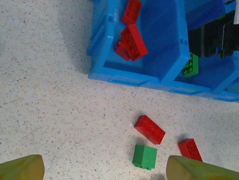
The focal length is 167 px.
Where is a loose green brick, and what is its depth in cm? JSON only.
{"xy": [144, 156], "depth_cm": 31.7}
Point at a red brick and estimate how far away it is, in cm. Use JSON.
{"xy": [149, 129], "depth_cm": 34.5}
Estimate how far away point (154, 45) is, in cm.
37.0
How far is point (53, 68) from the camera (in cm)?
31.5
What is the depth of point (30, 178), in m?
0.079
